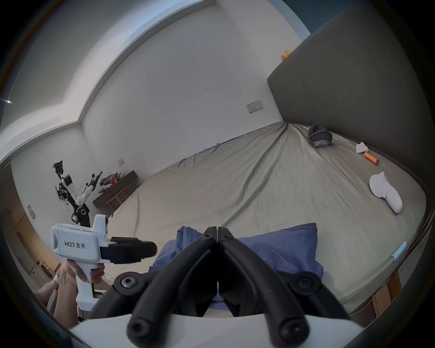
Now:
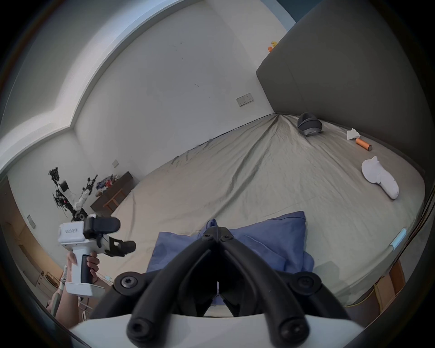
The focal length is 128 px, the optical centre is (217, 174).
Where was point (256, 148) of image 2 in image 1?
[266, 156]
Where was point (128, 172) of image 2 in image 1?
[133, 171]
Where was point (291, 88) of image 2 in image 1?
[302, 98]
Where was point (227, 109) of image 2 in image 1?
[237, 115]
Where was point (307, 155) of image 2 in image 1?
[318, 167]
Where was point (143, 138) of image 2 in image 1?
[151, 139]
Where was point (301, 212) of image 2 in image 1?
[313, 224]
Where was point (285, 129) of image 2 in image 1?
[295, 139]
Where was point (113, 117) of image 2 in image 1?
[122, 115]
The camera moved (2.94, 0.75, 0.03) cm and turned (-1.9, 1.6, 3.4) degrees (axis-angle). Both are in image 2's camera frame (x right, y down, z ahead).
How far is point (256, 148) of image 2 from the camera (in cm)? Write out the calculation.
Same point in image 1: (266, 156)
Lens distortion: small
Without the rotation = (266, 156) rotated by (1.9, -1.6, -3.4) degrees = (261, 149)
Disparity in x = 261 - 256 = 5 px, too small to triangulate
Depth ~ 62.3 cm
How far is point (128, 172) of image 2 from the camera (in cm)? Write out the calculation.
Same point in image 1: (133, 171)
Lens distortion: too large to triangulate
Depth ~ 179.1 cm
